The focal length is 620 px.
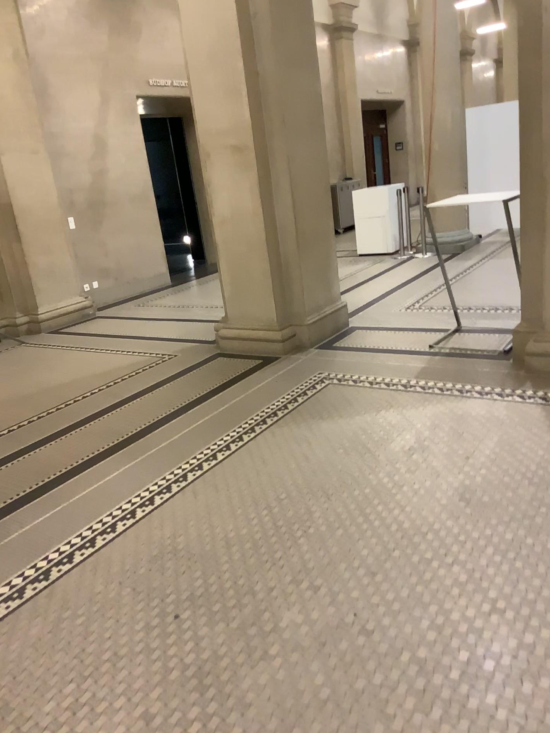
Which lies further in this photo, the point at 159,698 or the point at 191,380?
the point at 191,380

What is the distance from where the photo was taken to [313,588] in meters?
2.31

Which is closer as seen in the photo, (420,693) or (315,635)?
(420,693)

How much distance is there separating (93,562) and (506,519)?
1.76 m

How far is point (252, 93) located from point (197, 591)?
3.79 m

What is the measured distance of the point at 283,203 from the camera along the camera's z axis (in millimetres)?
4935

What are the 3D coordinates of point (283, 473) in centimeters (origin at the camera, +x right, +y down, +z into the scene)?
(5, 55, 320)

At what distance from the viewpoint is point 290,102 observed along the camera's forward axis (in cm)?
477

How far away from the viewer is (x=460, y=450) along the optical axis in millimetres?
3194

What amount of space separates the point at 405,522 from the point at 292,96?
139 inches

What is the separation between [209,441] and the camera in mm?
3695

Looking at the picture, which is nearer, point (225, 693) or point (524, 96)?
point (225, 693)

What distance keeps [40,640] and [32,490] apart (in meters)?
1.30

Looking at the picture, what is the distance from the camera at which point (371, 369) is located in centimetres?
453

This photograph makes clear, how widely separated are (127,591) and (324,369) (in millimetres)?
2579

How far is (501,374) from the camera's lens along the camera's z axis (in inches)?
162

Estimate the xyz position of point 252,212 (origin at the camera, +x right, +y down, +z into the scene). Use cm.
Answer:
(-18, -125, 497)

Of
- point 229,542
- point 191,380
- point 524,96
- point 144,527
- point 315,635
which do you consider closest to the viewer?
point 315,635

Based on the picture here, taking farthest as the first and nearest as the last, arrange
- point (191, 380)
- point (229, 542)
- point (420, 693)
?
point (191, 380), point (229, 542), point (420, 693)

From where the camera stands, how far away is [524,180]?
4110mm

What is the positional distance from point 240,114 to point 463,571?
3820 millimetres

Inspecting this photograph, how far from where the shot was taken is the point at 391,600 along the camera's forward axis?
2195mm

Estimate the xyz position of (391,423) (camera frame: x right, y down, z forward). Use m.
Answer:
(0.68, 0.34, 3.61)
